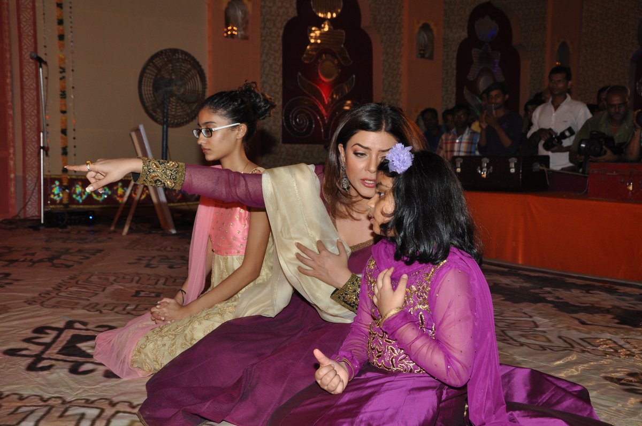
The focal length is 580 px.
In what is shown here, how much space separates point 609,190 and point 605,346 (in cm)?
176

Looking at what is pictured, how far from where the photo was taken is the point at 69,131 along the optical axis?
25.5 ft

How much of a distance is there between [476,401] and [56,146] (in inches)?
294

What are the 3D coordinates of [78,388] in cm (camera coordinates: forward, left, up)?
(239, 101, -73)

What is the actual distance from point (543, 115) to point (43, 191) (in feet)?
19.8

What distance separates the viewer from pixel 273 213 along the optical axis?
2.26 metres

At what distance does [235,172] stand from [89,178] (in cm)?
51

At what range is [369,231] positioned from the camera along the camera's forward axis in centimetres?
243

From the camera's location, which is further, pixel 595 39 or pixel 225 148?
pixel 595 39

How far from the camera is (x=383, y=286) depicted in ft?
5.19

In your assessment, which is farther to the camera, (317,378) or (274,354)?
(274,354)

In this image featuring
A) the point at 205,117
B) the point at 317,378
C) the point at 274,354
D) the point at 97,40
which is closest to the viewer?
the point at 317,378

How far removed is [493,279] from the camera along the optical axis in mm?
4586

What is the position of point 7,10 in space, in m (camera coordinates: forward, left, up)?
(7.30, 3.96, 2.56)

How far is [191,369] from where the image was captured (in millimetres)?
2076

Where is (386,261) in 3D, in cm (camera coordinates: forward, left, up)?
(176, -20, -15)

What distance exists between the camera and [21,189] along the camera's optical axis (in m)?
7.63

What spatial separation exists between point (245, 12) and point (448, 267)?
798 cm

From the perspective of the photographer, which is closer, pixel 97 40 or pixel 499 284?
pixel 499 284

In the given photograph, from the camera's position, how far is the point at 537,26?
11.5m

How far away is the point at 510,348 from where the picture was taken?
9.73 ft

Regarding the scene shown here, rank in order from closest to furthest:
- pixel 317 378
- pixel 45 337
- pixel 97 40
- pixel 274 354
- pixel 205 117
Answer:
pixel 317 378 → pixel 274 354 → pixel 205 117 → pixel 45 337 → pixel 97 40

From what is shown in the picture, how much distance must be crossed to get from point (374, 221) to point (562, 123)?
505 cm
